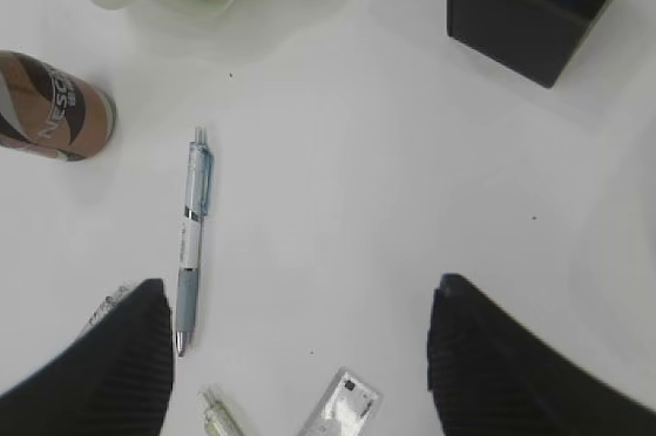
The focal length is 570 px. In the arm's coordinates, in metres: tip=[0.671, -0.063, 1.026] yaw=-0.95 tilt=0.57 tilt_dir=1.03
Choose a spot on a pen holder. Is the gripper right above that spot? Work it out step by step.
Pen holder: at (531, 31)
Spot straight below the gripper: (387, 248)
Gap right in the picture ~ 0.076 m
Gap up in the picture ~ 0.107 m
Picture right, in the arm's axes = (cos(yaw), sin(yaw)) = (cos(-0.95), sin(-0.95)) = (0.582, -0.813)
Picture up, in the arm's axes = (-sin(yaw), cos(yaw)) = (0.813, 0.582)
Move = gap right * picture right + gap up * picture up = 0.076 * (0.582, -0.813) + 0.107 * (0.813, 0.582) = (0.131, 0.000) m
Goal = tip + move = (0.671, -0.063) + (0.131, 0.000) = (0.802, -0.063) m
Distance to move = sqrt(0.131**2 + 0.000**2) = 0.131 m
Lined up (within 0.02 m)? 0.131 >= 0.02, so no
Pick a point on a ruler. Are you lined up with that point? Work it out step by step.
Ruler: at (349, 404)
Spot straight below the gripper: (387, 248)
Gap right in the picture ~ -0.024 m
Gap up in the picture ~ -0.092 m
Picture right, in the arm's axes = (cos(yaw), sin(yaw)) = (cos(-0.95), sin(-0.95)) = (0.582, -0.813)
Picture up, in the arm's axes = (-sin(yaw), cos(yaw)) = (0.813, 0.582)
Move = gap right * picture right + gap up * picture up = -0.024 * (0.582, -0.813) + (-0.092) * (0.813, 0.582) = (-0.089, -0.034) m
Goal = tip + move = (0.671, -0.063) + (-0.089, -0.034) = (0.582, -0.097) m
Distance to move = sqrt((-0.089)**2 + (-0.034)**2) = 0.095 m
Lined up (within 0.02 m)? 0.095 >= 0.02, so no
